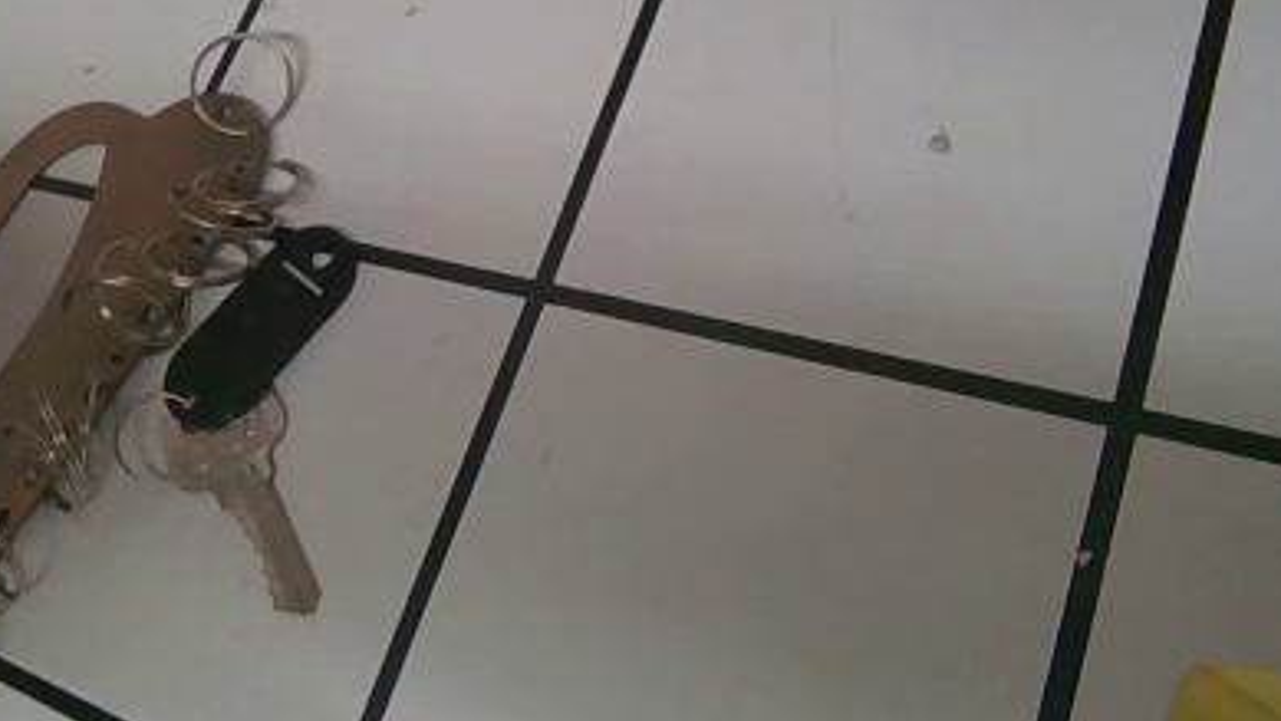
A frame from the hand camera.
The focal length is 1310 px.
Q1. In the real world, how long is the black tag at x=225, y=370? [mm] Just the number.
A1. 50

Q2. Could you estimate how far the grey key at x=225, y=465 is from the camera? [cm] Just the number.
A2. 25.2

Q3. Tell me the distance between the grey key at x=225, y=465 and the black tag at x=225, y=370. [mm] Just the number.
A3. 19

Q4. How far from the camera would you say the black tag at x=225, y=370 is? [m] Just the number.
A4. 0.259

